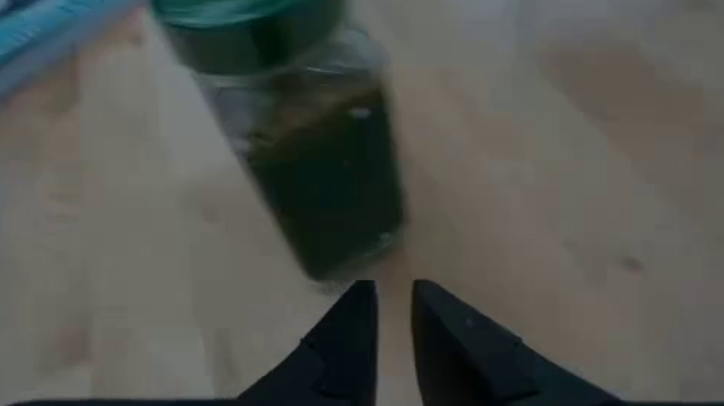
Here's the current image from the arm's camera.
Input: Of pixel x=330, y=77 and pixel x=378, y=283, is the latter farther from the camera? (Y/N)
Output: Y
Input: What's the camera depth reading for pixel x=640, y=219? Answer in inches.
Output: 6.8 inches
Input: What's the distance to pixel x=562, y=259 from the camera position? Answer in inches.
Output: 6.7 inches
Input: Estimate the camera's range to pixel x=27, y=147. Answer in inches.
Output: 10.0 inches
